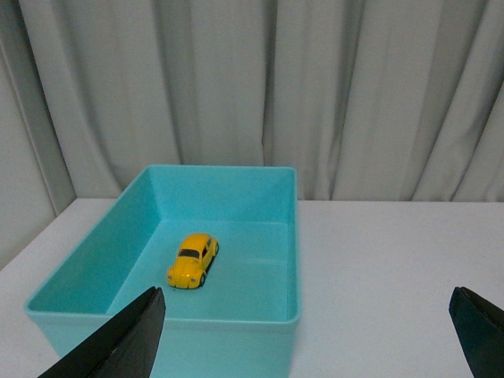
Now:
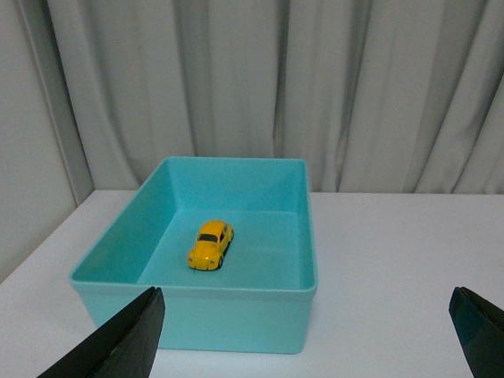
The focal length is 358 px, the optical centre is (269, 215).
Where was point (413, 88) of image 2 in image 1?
[413, 88]
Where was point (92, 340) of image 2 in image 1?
on the gripper
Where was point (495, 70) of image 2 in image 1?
[495, 70]
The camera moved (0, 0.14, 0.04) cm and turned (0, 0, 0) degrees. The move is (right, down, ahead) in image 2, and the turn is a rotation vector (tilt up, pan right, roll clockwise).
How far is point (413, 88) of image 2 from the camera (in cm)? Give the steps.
Match in image 1: (413, 88)
Lens distortion: small
Corrected for the turn = (413, 88) rotated by (0, 0, 0) degrees = (413, 88)
Shift in x = 413 − 413 = 0 px, too small to triangulate
Depth by eye ≈ 56.2 cm
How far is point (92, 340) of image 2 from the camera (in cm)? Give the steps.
Match in image 1: it moves with the camera, so can't triangulate
Depth by eye ≈ 7.6 cm
